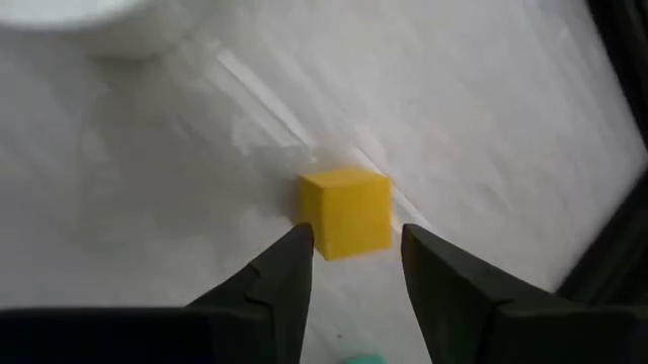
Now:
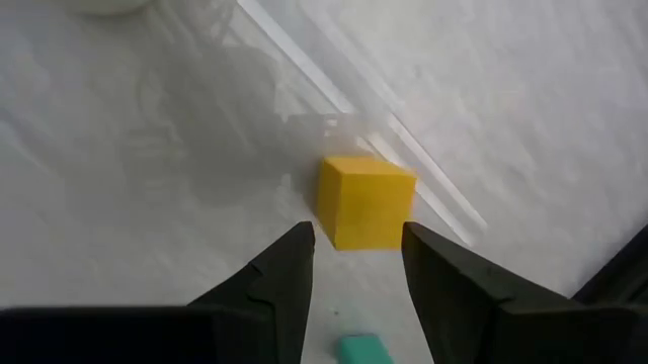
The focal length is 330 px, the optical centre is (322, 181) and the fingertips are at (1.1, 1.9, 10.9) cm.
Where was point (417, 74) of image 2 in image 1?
[385, 103]
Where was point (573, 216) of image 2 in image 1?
[538, 227]
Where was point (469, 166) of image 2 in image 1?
[438, 180]
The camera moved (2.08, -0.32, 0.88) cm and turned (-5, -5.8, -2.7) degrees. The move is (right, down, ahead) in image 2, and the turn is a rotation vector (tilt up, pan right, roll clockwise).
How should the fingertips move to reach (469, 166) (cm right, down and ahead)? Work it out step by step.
In image 1: (438, 180)
Lens distortion: small
With the camera's turn undone = (438, 180) rotated by (5, 5.8, 2.7) degrees = (478, 157)
Shift in x = 478 - 469 = 9 px, too small to triangulate
Estimated depth: about 16.9 cm
Right of the camera = (x - centre x) * depth / focal length = (469 - 322) * 16.9 / 330 = 7.5 cm
Down from the camera = (y - centre y) * depth / focal length = (166 - 181) * 16.9 / 330 = -0.8 cm
Offset = (right, down, depth) - fingertips = (7.5, -0.8, 16.9) - (1.1, 1.9, 10.9) = (6.4, -2.7, 6.0) cm
Between the fingers? no
